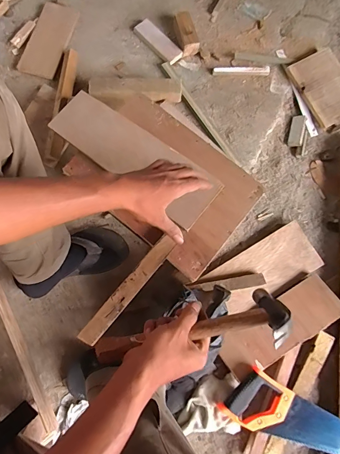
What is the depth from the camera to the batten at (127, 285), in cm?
54.9
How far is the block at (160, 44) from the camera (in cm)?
91.8
